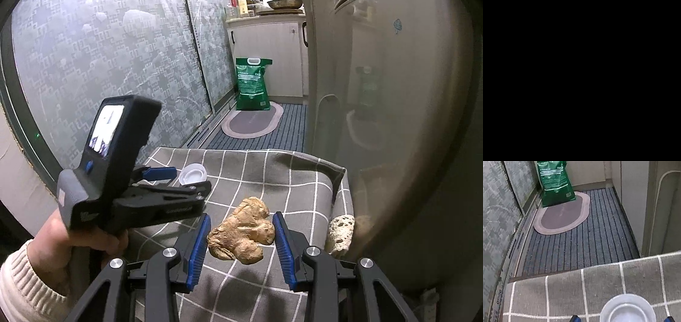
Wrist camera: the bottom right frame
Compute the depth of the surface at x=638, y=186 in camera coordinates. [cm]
54.2cm
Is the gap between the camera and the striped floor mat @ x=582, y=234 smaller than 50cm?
No
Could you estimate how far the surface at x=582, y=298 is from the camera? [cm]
12.5cm
